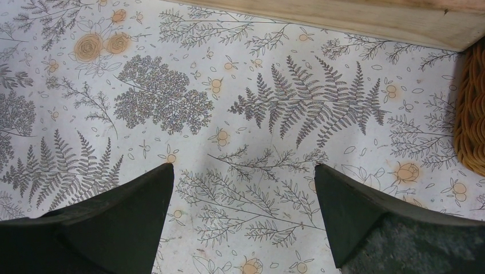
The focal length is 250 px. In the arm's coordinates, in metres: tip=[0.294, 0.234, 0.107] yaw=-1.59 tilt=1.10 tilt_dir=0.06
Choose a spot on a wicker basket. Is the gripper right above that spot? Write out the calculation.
Wicker basket: pixel (470, 103)
Going straight down, the gripper lands at: (260, 178)
Offset right in the image ≈ 0.187 m
Offset up in the image ≈ 0.064 m
Image right, in the arm's axes = (cos(yaw), sin(yaw)) = (cos(-1.59), sin(-1.59)) = (-0.019, -1.000)
Image up, in the arm's axes = (-sin(yaw), cos(yaw)) = (1.000, -0.019)
Move = offset right × image right + offset up × image up = 0.187 × (-0.019, -1.000) + 0.064 × (1.000, -0.019) = (0.060, -0.188) m
New position = tip + move = (0.294, 0.234) + (0.060, -0.188) = (0.354, 0.046) m
Length of the move = √(0.060² + (-0.188)²) = 0.197 m
Lined up (within 0.02 m)? 0.197 ≥ 0.02, so no
